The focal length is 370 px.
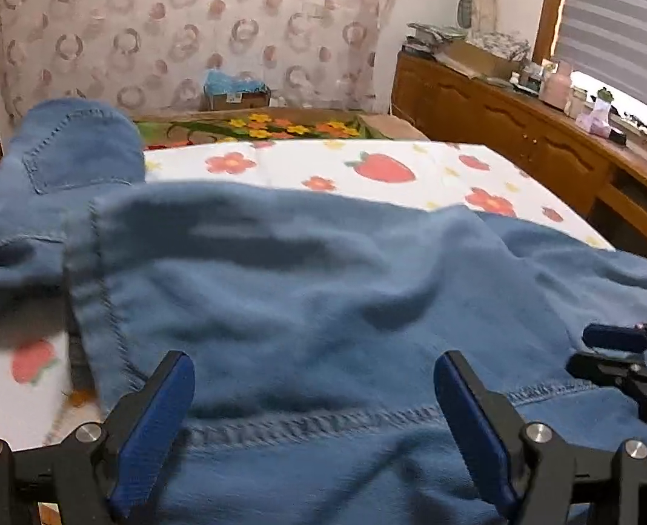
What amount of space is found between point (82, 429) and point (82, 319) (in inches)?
3.14

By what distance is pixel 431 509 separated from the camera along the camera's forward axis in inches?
4.33

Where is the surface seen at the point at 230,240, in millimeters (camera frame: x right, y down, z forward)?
(-43, -11, 173)

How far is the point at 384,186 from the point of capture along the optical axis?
1.297 feet

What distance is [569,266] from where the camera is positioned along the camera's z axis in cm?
28.9

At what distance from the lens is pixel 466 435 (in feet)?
0.281

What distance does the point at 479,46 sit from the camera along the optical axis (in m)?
1.576

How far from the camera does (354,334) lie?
0.545 ft

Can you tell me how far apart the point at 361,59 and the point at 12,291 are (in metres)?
2.223

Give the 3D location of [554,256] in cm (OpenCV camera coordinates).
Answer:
(20.5, -0.6, 29.1)

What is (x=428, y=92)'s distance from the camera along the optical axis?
6.287 ft

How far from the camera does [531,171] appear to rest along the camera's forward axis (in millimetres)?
1394

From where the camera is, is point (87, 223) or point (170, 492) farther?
point (87, 223)

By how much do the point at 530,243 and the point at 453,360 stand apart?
24.5 cm

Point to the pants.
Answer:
(323,293)

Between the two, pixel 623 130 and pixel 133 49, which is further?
pixel 133 49

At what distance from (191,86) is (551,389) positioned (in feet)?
6.790

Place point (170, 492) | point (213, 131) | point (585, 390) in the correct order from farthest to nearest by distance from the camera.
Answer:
point (213, 131), point (585, 390), point (170, 492)
